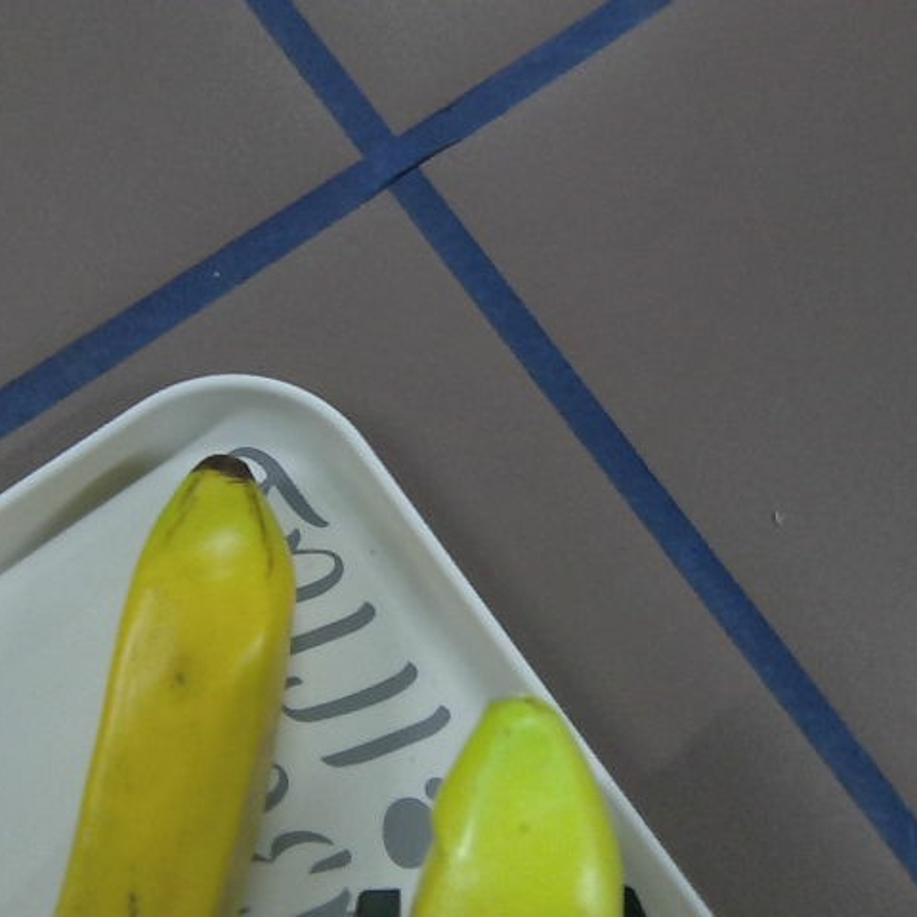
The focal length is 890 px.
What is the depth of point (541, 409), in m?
0.214
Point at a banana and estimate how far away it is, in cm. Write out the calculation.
Location: (176, 782)
Edges: (110, 678), (277, 716)
Span in the image = sqrt((277 - 110)^2 + (716 - 678)^2) = 171 px
Real span ≈ 3.1 cm
Distance from the camera = focal length * real span / span in the image = 890 * 3.1 / 171 = 16.1 cm
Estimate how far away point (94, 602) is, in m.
0.194
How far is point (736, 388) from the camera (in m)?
0.220
